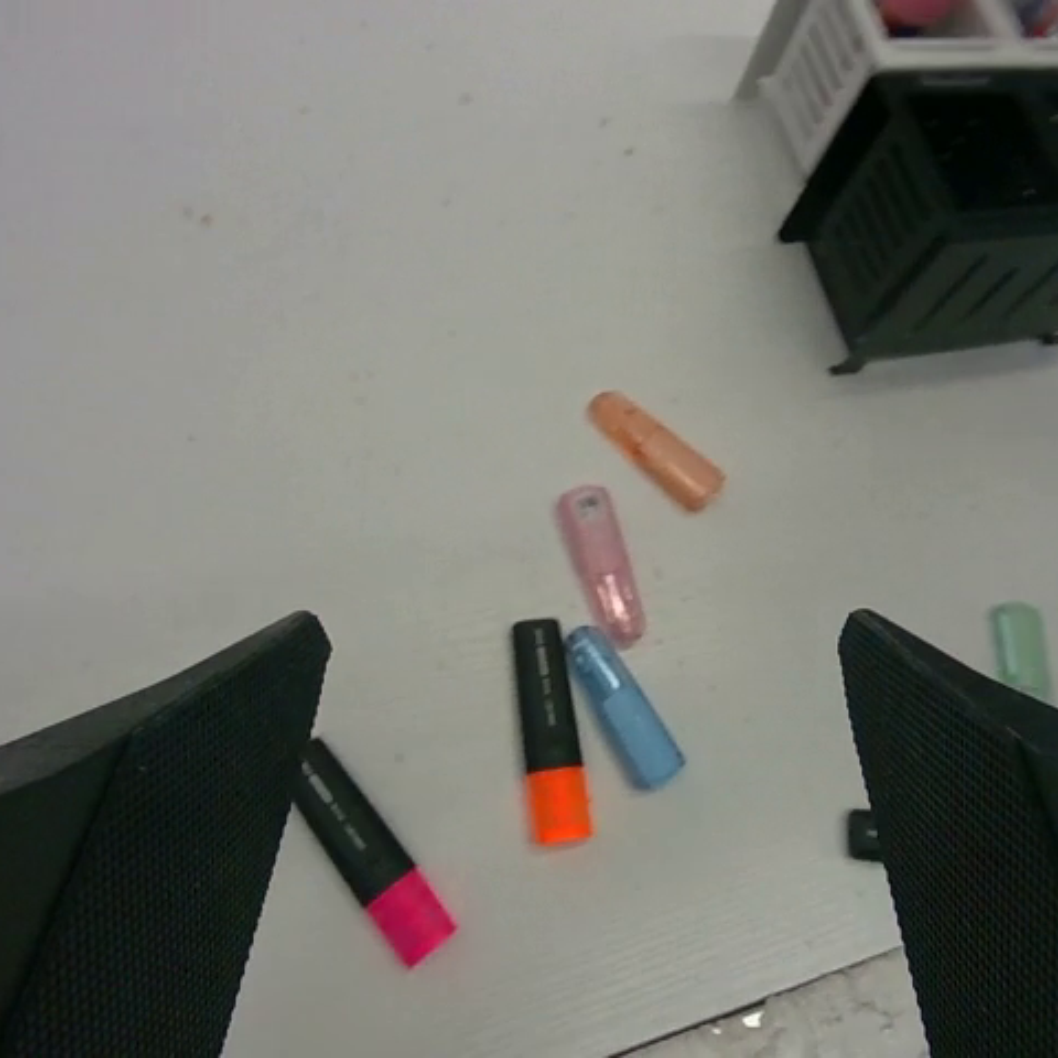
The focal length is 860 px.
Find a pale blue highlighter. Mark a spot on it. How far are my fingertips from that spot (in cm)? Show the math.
Where the fingertips would meet: pixel (572, 677), depth ≈ 14.8 cm
Pale blue highlighter: pixel (638, 737), depth ≈ 41.1 cm
Ahead = object depth - fingertip depth = 41.1 - 14.8 = 26.3 cm
Right of the fingertips ≈ 1.7 cm
Down from the fingertips ≈ 7.2 cm
Total distance = sqrt(ahead^2 + right^2 + down^2) = sqrt(26.3^2 + 1.7^2 + 7.2^2) = 27.3 cm
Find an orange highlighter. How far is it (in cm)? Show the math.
Position in the image: (682, 472)
Edge pixels: (599, 393), (710, 497)
Size in the image = sqrt((710 - 599)^2 + (497 - 393)^2) = 152 px
True size ≈ 8.5 cm
Depth = focal length * true size / size in the image = 860 * 8.5 / 152 = 48.1 cm
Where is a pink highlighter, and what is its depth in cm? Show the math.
Position in the image: (589, 523)
Edge pixels: (577, 488), (625, 644)
Size in the image = sqrt((625 - 577)^2 + (644 - 488)^2) = 163 px
True size ≈ 8.5 cm
Depth = focal length * true size / size in the image = 860 * 8.5 / 163 = 44.8 cm
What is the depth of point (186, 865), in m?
0.104
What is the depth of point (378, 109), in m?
0.523
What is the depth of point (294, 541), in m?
0.419
